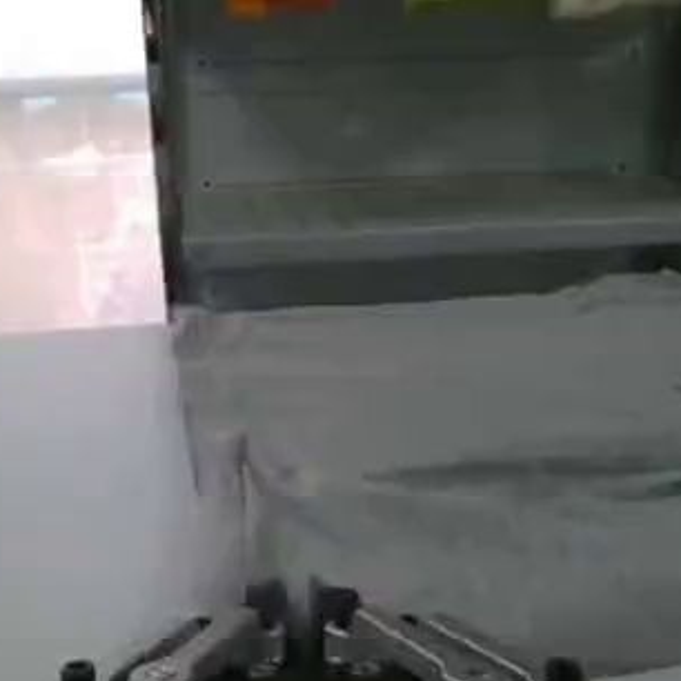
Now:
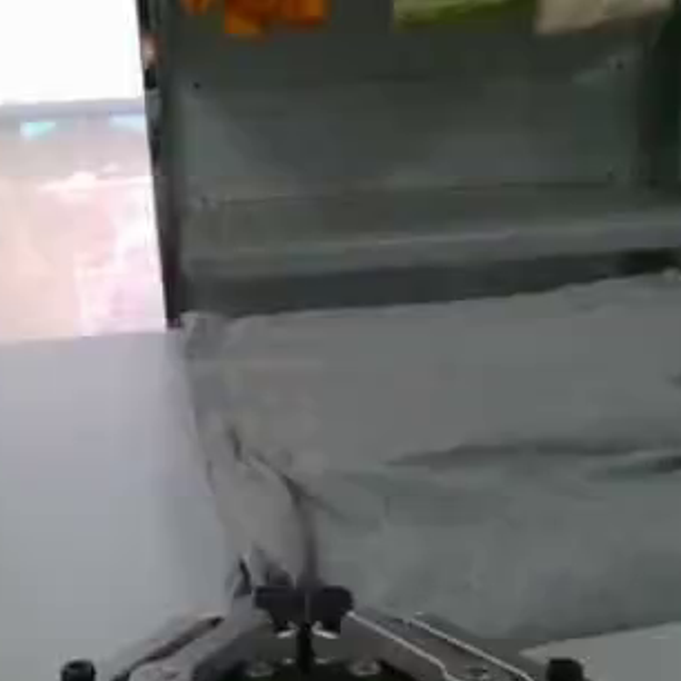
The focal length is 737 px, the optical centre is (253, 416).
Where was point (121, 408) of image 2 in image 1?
[116, 408]
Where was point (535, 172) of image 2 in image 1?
[545, 160]
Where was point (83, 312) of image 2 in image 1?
[83, 292]
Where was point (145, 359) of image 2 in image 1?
[143, 355]
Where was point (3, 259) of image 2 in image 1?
[3, 236]
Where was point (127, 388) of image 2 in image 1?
[123, 386]
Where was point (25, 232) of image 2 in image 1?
[26, 209]
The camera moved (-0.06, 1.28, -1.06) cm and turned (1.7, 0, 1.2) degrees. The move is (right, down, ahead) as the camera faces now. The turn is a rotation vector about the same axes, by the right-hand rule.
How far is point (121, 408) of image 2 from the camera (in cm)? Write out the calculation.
Same point in image 1: (116, 408)
Lens distortion: small
Without the rotation = (116, 408) rotated by (-1.7, 0, -1.2) degrees = (116, 433)
Parallax in y = 433 - 408 = 25 px
Pixels from centre = 433 - 416 = 17 px
Depth = (focal length * move down - pixels from centre * move ahead) / parallax = (737 * 1.28 - 17 * (-1.06)) / 25 = (943.36 - (-18.02)) / 25 = 961.38 / 25 = 38.5 cm
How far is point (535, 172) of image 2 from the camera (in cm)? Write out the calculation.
Same point in image 1: (545, 160)
Lens distortion: small
Without the rotation = (545, 160) rotated by (-1.7, 0, -1.2) degrees = (537, 178)
Parallax in y = 178 - 172 = 6 px, too small to triangulate
Depth by eye: about 141.2 cm
